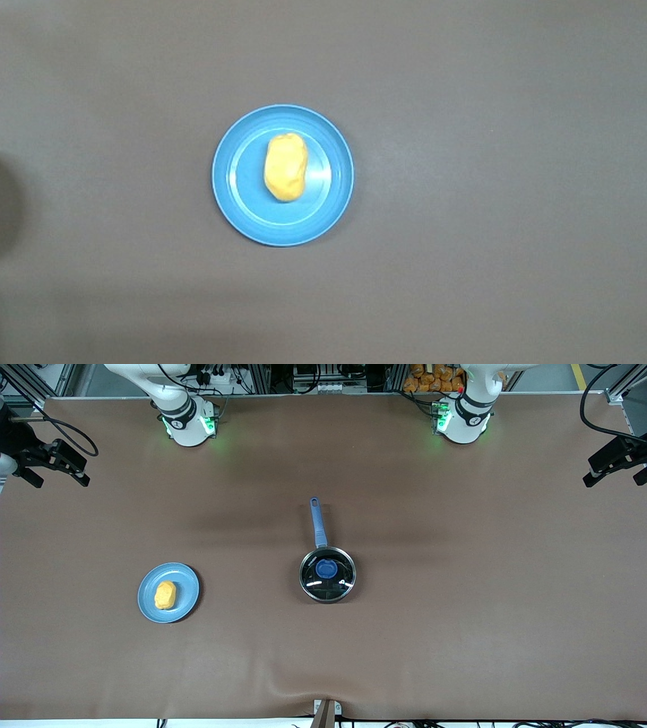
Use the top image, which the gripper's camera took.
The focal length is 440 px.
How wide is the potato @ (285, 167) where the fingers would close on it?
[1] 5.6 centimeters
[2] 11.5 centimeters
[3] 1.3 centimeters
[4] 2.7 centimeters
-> [1]
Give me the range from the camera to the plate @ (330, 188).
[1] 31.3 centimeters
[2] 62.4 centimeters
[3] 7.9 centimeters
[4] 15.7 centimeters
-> [2]
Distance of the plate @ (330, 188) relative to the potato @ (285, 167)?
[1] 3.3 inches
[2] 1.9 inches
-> [1]
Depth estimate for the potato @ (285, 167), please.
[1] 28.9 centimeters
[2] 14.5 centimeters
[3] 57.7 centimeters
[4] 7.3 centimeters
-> [3]
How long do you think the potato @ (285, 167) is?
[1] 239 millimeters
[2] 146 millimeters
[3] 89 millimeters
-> [3]
